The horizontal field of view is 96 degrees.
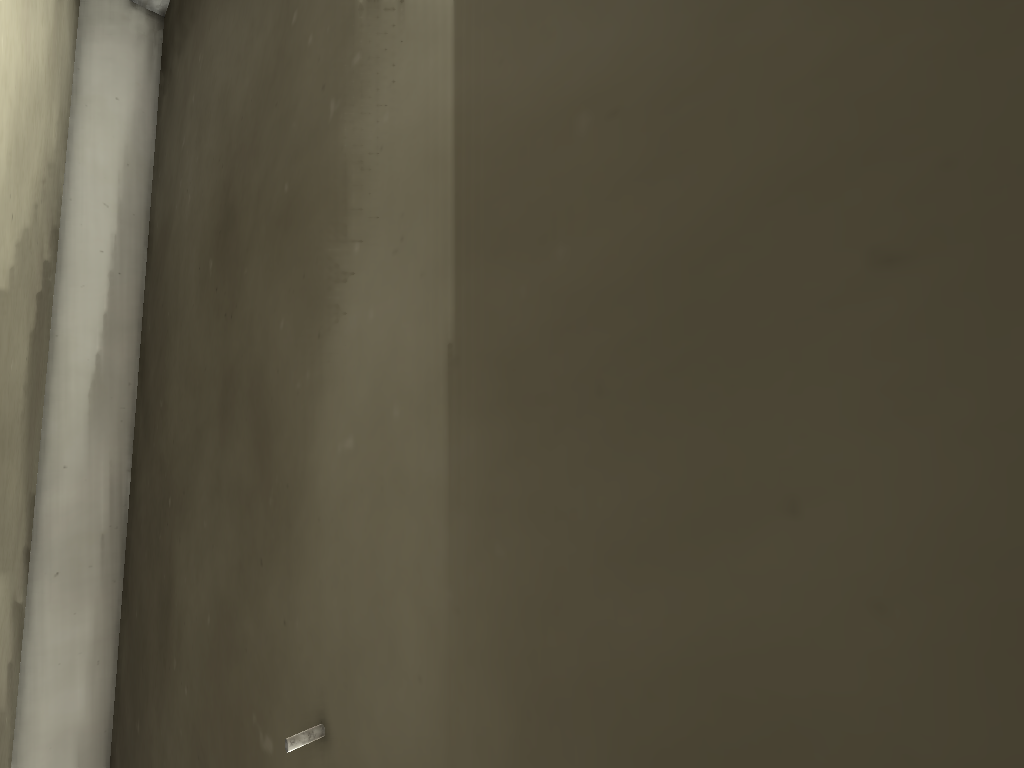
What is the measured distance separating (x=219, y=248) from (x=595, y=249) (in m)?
0.757

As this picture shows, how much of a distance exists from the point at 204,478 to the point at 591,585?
735 millimetres

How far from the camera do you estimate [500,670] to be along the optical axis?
0.890 feet

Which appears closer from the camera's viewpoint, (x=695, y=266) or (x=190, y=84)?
(x=695, y=266)

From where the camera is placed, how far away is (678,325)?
210 mm

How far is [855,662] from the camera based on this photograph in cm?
15.8

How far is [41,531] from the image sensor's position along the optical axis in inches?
44.17

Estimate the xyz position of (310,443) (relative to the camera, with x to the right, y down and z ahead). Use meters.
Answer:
(-0.206, 0.061, 0.472)

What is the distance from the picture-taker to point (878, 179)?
16.2 cm

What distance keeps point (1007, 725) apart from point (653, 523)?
0.381 ft

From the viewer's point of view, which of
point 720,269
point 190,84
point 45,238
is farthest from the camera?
point 190,84

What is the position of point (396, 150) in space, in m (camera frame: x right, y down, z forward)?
(-0.098, -0.198, 0.391)

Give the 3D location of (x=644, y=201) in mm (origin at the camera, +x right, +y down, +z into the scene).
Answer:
(65, -89, 226)

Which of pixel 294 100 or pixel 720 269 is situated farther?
pixel 294 100

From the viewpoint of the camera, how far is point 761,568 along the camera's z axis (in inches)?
7.09

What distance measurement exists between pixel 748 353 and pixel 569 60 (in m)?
0.199

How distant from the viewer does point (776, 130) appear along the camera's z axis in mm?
186

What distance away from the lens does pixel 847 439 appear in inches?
6.45

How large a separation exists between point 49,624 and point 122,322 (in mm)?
763

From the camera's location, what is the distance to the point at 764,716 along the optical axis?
0.176 meters

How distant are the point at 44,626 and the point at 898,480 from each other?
5.498 feet

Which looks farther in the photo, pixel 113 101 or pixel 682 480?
pixel 113 101

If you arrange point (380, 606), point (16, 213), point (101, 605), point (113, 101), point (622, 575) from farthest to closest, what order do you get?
1. point (113, 101)
2. point (101, 605)
3. point (16, 213)
4. point (380, 606)
5. point (622, 575)
